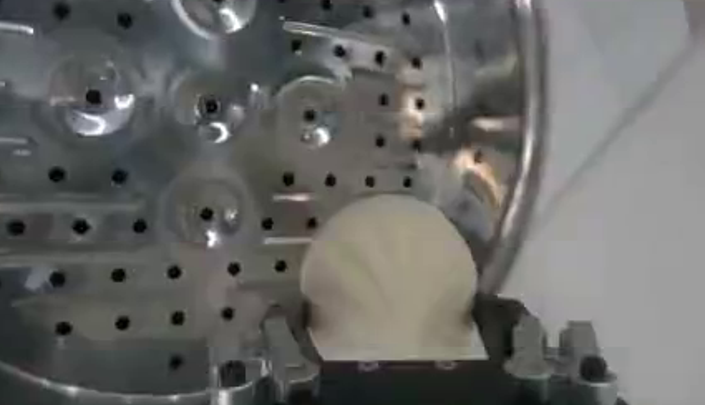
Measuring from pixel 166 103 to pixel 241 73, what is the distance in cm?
3.9

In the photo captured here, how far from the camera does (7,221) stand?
0.772 ft

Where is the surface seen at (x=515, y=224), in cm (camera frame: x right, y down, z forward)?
(8.0, 1.1, 26.9)

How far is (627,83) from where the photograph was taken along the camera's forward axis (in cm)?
60.4

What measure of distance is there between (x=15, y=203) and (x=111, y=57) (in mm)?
74

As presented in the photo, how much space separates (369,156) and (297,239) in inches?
2.38

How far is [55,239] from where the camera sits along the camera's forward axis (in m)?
0.24

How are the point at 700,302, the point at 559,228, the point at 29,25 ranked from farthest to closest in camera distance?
the point at 559,228
the point at 700,302
the point at 29,25

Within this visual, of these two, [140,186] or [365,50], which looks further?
[365,50]

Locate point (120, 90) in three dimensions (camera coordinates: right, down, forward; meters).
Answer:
(-0.104, -0.050, 0.247)

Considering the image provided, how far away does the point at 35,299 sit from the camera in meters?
0.24

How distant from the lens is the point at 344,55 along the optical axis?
0.29 meters

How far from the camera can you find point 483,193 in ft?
0.95

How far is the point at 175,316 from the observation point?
0.27 m

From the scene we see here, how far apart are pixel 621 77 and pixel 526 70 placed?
40.0 cm

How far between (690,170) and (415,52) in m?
0.39

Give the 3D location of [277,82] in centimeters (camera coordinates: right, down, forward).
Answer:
(-3.8, -6.1, 27.9)

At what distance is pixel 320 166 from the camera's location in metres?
0.30

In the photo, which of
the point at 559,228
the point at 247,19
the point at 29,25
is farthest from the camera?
the point at 559,228

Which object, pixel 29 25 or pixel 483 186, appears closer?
pixel 29 25

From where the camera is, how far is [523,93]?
0.891ft

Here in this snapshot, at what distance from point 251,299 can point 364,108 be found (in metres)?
0.12
